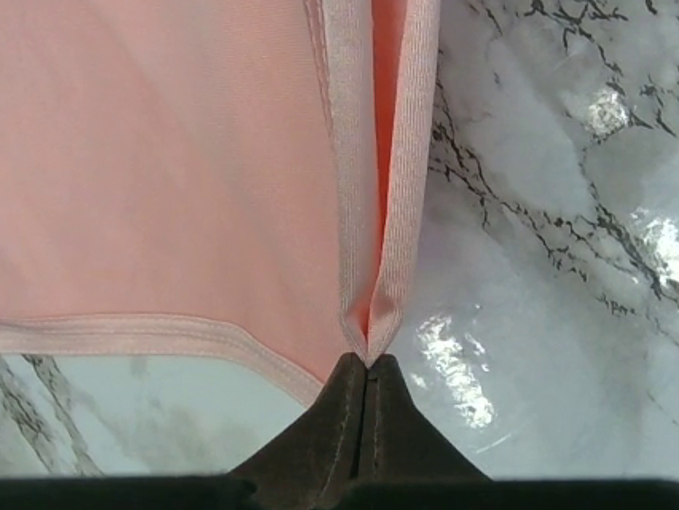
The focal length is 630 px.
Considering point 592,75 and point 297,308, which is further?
point 297,308

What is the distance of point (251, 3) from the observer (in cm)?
17.7

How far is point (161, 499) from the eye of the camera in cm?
3.4

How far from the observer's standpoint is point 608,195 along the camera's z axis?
178mm

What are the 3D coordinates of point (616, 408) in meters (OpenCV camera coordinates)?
(0.090, 0.050, 0.195)

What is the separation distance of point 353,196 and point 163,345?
0.376 ft

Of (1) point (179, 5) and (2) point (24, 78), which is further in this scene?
(2) point (24, 78)

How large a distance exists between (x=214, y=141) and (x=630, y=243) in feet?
0.426

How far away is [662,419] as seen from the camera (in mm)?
191

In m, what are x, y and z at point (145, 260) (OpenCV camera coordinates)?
(-0.067, 0.002, 0.224)

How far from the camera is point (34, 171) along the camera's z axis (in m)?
0.228

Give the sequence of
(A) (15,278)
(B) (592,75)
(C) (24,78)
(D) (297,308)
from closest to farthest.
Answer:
(B) (592,75)
(D) (297,308)
(C) (24,78)
(A) (15,278)

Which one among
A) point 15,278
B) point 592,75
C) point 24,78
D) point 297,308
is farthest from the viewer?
point 15,278

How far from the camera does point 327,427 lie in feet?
0.322

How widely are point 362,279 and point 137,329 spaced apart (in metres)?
0.126

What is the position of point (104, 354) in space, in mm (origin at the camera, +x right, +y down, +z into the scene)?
(-90, 39, 248)

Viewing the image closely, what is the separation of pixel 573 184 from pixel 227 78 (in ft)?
0.348

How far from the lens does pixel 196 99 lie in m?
0.197

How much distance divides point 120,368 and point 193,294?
0.180 ft

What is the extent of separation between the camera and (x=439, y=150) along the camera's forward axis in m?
0.189

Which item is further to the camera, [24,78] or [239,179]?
[24,78]

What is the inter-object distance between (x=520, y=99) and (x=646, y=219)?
51 mm

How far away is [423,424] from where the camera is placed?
0.097 metres
